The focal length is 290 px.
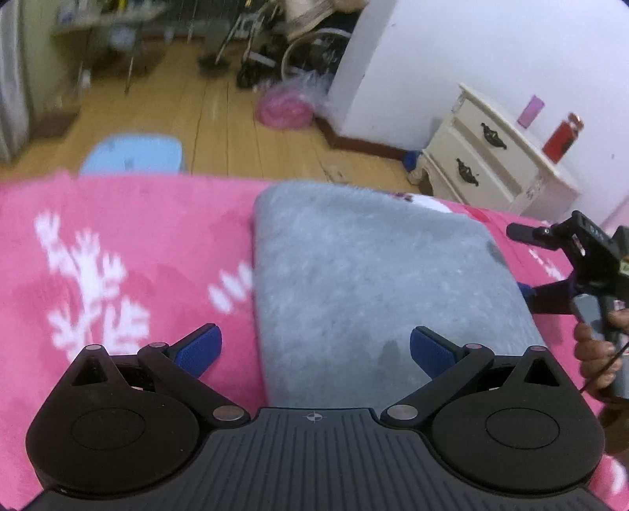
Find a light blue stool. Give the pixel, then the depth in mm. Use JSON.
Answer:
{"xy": [133, 153], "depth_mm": 530}

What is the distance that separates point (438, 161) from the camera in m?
1.130

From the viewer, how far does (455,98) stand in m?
1.120

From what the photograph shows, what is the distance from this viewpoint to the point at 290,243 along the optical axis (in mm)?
178

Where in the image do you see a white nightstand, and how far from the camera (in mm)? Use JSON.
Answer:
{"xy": [490, 157], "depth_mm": 888}

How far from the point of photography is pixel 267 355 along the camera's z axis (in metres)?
0.148

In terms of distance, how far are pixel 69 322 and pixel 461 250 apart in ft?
0.931

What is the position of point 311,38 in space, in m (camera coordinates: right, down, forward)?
(-0.018, -1.078, 1.135)

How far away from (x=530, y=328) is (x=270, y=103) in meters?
1.310

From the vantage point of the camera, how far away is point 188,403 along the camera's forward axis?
62 mm

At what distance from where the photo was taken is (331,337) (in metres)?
0.152

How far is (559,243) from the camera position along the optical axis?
197mm

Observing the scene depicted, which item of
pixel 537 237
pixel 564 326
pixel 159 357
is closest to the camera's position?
pixel 159 357

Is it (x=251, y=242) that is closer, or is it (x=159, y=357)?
(x=159, y=357)

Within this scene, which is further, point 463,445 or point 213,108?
point 213,108

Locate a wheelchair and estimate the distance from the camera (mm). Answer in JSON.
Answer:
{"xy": [298, 51], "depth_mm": 1240}

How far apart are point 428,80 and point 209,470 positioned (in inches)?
54.77

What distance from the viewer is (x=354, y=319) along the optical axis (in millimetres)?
161

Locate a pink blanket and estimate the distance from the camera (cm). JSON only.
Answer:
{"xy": [118, 244], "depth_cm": 17.3}

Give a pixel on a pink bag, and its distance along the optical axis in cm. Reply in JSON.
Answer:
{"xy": [285, 110], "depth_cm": 119.1}

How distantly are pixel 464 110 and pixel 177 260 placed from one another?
1198 mm

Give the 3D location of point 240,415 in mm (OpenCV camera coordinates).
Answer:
(-17, 35, 60)

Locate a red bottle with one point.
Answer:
[561, 136]
